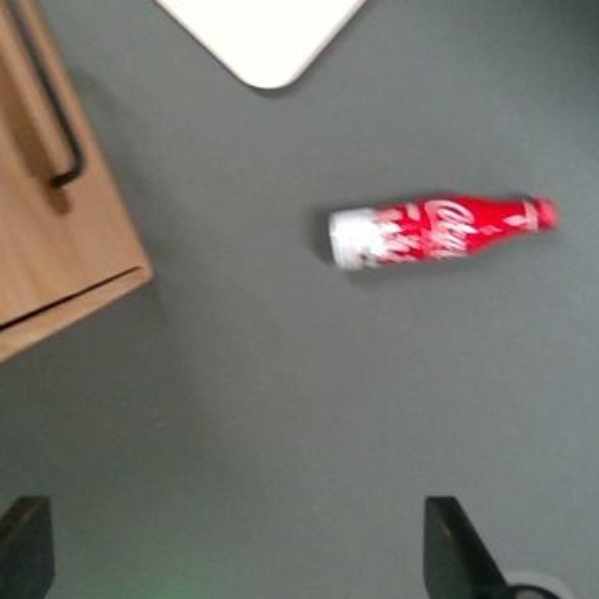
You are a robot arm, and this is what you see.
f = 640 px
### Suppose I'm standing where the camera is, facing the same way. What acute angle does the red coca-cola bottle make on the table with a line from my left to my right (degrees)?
8 degrees

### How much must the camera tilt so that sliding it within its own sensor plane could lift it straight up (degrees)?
76 degrees

